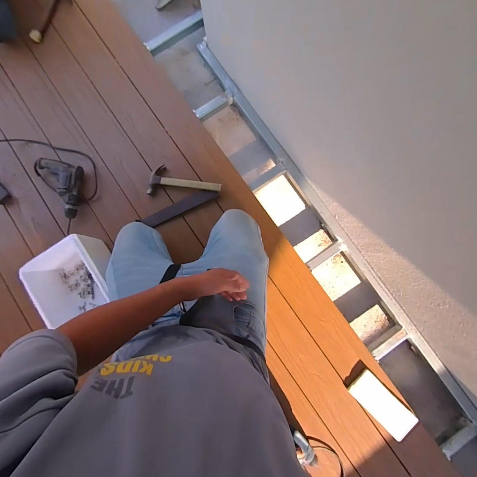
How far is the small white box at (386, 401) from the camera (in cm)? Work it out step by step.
Edges: (355, 379), (409, 432)
True size ≈ 26.4 cm
Apparent size = √((409 - 355)² + (432 - 379)²) = 76 px
Focal length ≈ 240 px
Depth = focal length × true size / apparent size = 240 × 26.4 / 76 = 83.4 cm
